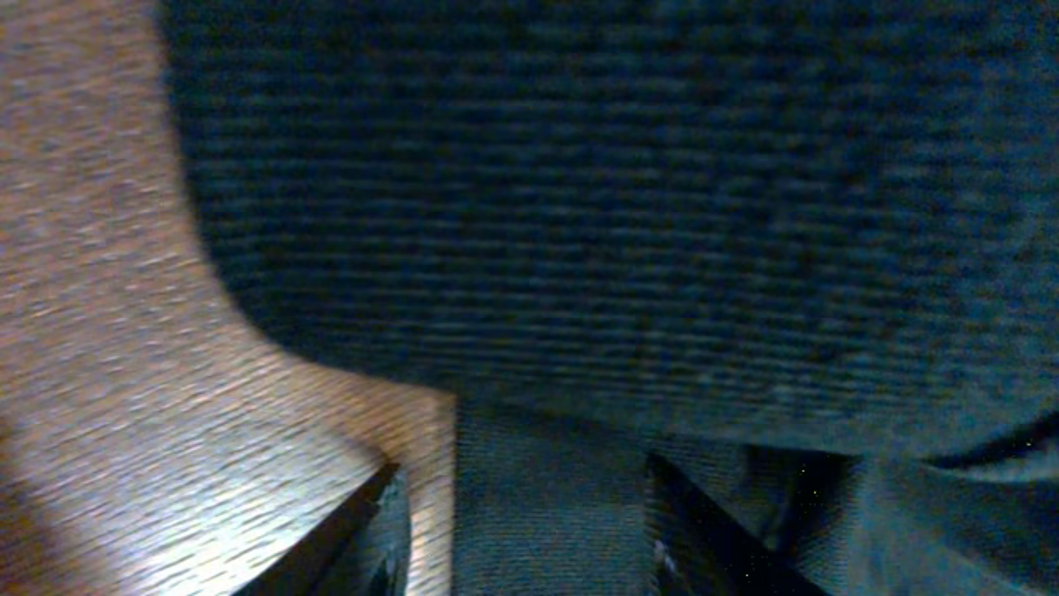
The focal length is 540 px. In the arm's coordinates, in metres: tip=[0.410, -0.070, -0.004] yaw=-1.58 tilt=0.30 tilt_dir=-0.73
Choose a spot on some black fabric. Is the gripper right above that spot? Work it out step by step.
Black fabric: at (646, 217)
Where the gripper would land: (519, 469)
Error right in the image ≈ 0.014 m
Error up in the image ≈ 0.048 m
Image right, in the arm's axes = (cos(yaw), sin(yaw)) = (cos(-1.58), sin(-1.58)) = (-0.009, -1.000)
Image up, in the arm's axes = (-sin(yaw), cos(yaw)) = (1.000, -0.009)
Move = error right × image right + error up × image up = 0.014 × (-0.009, -1.000) + 0.048 × (1.000, -0.009) = (0.048, -0.014) m
Target = tip + move = (0.410, -0.070) + (0.048, -0.014) = (0.458, -0.084) m
Length of the move = √(0.048² + (-0.014)²) = 0.050 m
Lined up (within 0.02 m)? 0.050 ≥ 0.02, so no
